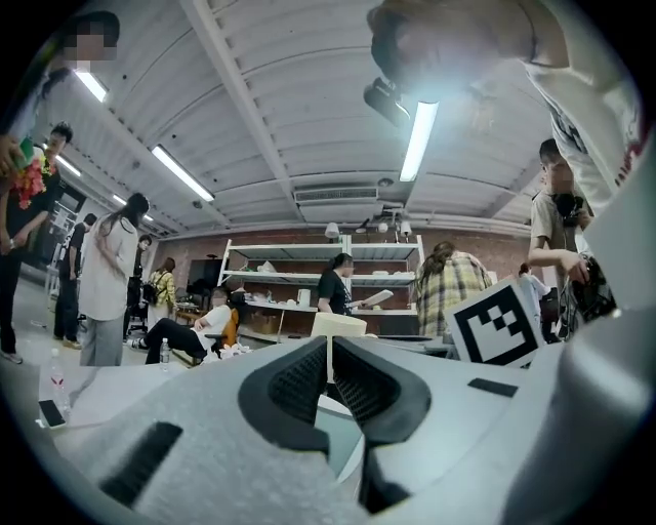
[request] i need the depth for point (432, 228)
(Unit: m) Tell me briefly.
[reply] It's 2.59 m away.
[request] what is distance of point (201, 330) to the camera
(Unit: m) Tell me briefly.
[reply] Somewhere near 1.41 m.
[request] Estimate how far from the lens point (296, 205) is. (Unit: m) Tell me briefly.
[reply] 2.71 m, roughly.
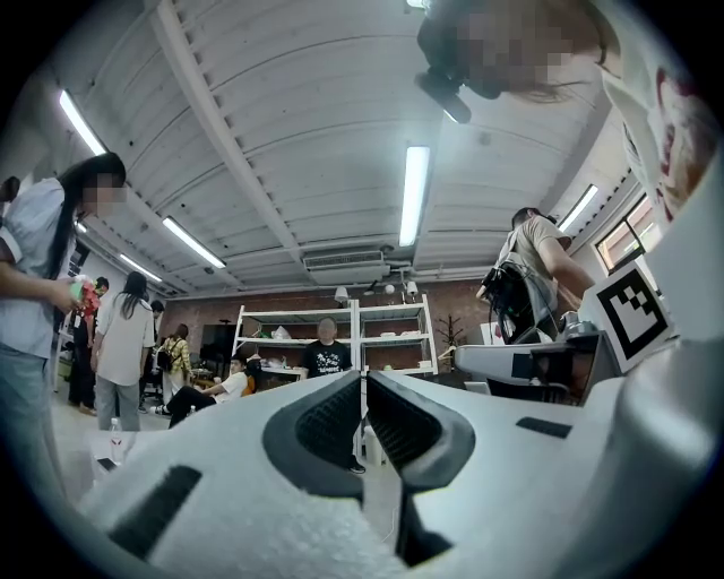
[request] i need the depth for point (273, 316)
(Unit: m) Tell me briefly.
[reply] It's 2.75 m away.
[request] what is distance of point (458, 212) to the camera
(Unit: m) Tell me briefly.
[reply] Somewhere near 2.15 m.
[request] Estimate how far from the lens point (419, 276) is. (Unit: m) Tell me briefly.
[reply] 2.94 m, roughly.
